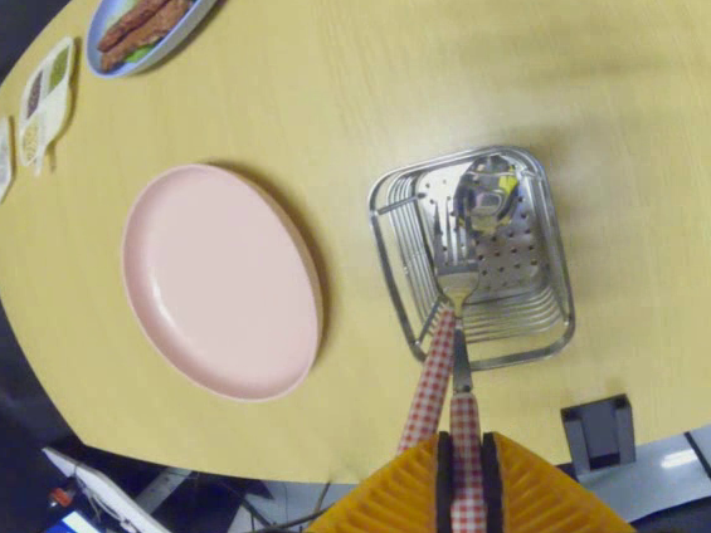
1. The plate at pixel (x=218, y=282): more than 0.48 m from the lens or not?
no
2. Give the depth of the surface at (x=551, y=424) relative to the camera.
The estimated depth of the surface at (x=551, y=424) from the camera is 0.258 m.
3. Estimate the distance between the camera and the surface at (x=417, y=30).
Measured from the camera, the surface at (x=417, y=30) is 0.234 m away.
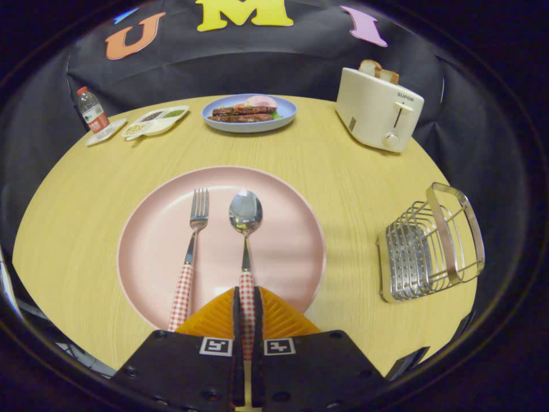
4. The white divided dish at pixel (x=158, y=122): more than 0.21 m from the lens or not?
yes
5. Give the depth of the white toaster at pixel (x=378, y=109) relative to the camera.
The estimated depth of the white toaster at pixel (x=378, y=109) from the camera is 0.234 m.
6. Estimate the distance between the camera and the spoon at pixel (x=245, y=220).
Measured from the camera, the spoon at pixel (x=245, y=220) is 0.182 m away.
